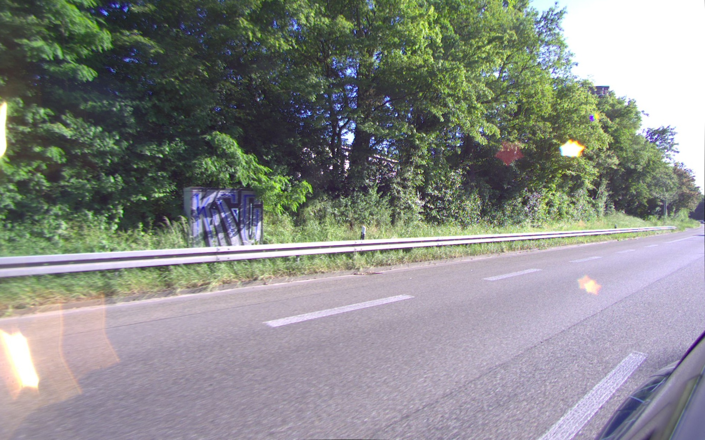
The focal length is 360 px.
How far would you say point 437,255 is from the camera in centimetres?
1278

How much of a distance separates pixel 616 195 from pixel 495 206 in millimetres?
35292

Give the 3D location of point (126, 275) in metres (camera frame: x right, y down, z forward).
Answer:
(-4.10, 1.07, 6.75)

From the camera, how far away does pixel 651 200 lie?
52355mm

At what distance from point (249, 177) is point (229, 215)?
1193 millimetres

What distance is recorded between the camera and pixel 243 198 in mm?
10533

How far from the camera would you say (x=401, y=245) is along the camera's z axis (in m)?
11.8

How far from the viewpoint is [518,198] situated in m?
24.4

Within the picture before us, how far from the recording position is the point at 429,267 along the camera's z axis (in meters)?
10.8

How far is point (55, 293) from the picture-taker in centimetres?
606

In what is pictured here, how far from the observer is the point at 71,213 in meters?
8.78

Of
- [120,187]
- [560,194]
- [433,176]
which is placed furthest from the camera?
[560,194]

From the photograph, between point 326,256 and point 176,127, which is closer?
point 326,256

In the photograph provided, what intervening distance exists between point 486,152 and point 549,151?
24.7 ft

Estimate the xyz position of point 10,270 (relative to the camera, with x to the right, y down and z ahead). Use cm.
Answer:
(-534, 83, 577)

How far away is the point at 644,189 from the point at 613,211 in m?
5.61

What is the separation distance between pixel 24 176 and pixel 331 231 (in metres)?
8.42

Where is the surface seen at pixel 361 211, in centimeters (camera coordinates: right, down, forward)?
(58, -19, 1518)

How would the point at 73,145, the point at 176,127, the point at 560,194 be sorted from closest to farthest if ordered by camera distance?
the point at 73,145 < the point at 176,127 < the point at 560,194

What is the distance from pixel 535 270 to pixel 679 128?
192 ft

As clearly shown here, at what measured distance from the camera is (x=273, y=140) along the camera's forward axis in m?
14.5

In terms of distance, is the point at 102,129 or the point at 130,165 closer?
the point at 102,129

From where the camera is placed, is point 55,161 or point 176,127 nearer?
point 55,161
